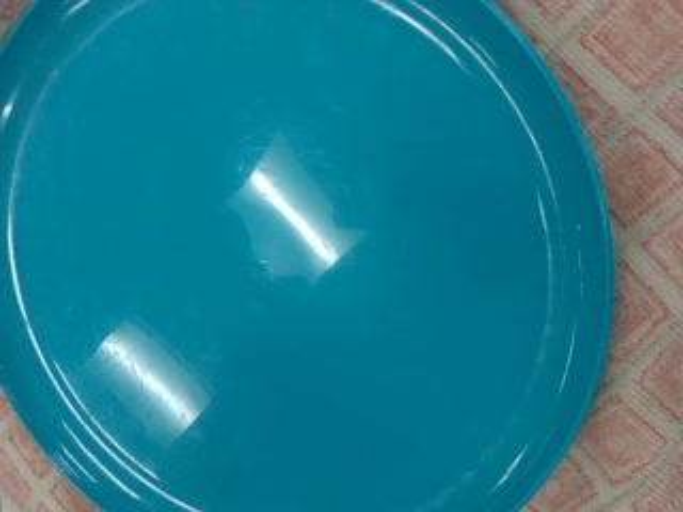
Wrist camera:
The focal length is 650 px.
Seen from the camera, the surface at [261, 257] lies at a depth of 17 cm.
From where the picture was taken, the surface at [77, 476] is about 20 cm away.
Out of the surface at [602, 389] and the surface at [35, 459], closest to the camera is the surface at [602, 389].
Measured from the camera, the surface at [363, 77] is 16 cm away.
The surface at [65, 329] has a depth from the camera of 19 cm.
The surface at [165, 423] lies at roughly 19 cm from the camera.
